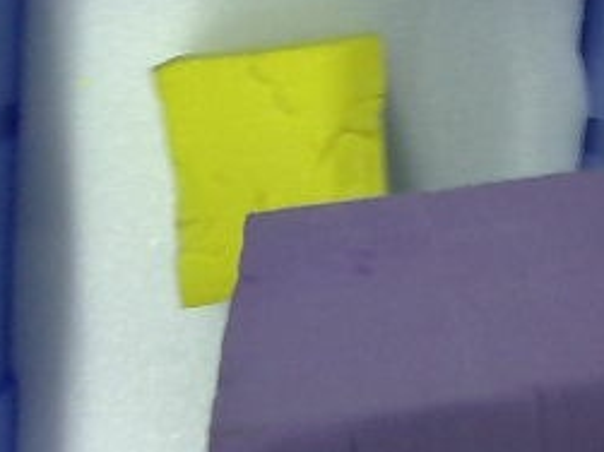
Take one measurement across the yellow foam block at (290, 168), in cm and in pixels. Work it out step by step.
True size ≈ 6.0 cm
Endpoints: (176, 182), (386, 157)
Size in the image = √((386 − 176)² + (182 − 157)²) = 211 px
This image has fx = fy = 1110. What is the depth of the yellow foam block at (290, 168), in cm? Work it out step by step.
Distance from the camera = focal length × true size / size in the image = 1110 × 6.0 / 211 = 31.6 cm
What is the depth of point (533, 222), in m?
0.15
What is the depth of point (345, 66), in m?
0.32
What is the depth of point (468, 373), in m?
0.12
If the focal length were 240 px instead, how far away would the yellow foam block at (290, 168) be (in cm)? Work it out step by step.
Distance from the camera = focal length × true size / size in the image = 240 × 6.0 / 211 = 6.8 cm
